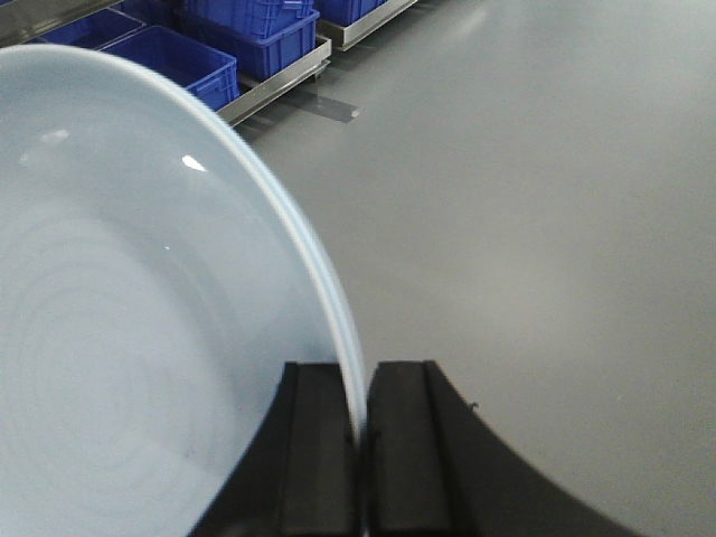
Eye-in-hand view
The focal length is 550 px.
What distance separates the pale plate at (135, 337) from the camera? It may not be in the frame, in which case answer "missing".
around 14.2 cm

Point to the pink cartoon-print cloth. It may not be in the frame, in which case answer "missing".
missing

